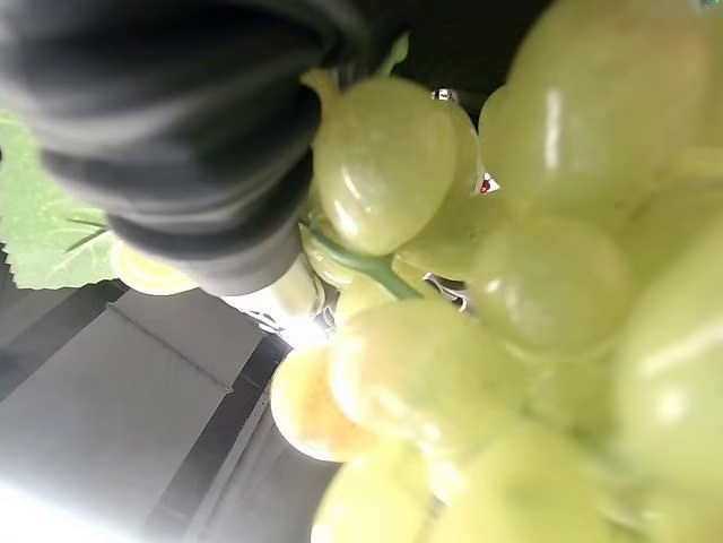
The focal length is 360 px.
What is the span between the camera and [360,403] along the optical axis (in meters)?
0.07

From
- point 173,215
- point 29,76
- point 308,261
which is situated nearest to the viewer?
point 29,76

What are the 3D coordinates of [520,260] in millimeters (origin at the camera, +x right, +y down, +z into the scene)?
(30, -5, 61)

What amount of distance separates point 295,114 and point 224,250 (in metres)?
0.03

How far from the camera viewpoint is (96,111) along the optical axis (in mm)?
50

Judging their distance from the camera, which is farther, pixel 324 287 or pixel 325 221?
pixel 324 287

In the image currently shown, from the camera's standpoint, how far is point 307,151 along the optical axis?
7.0 cm

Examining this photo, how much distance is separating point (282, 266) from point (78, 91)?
0.164 ft

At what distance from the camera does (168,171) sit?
5.9 cm

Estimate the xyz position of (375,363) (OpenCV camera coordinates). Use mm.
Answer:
(6, 14, 66)

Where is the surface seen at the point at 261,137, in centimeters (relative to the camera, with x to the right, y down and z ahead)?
(-1.4, -2.6, 6.0)

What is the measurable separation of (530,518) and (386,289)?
0.05 m

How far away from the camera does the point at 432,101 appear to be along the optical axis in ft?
0.22

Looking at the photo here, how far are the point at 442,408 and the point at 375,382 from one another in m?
0.01

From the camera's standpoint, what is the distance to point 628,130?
0.05 meters

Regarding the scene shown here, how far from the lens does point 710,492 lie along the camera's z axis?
0.05 metres

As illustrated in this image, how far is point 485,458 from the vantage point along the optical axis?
61 millimetres

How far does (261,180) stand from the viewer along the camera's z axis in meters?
0.07

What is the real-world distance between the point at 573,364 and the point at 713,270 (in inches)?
0.91

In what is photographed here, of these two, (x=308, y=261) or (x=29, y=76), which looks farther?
(x=308, y=261)

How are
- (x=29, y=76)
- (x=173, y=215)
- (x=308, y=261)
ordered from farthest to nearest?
(x=308, y=261) → (x=173, y=215) → (x=29, y=76)

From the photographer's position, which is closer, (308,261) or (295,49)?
(295,49)

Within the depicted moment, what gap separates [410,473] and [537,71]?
0.08 meters
